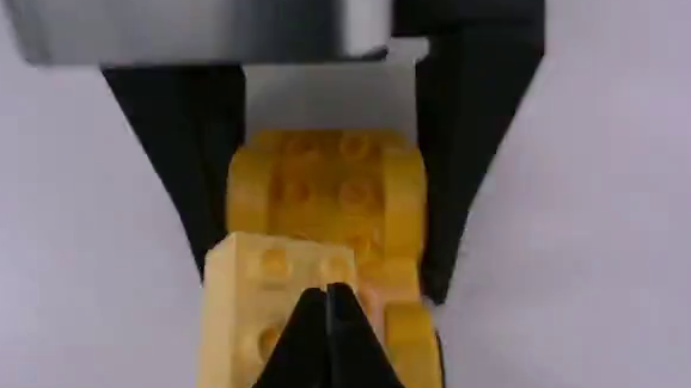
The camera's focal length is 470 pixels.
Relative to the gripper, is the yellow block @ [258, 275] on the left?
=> yes
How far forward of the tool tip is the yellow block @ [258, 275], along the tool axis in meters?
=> 0.009 m
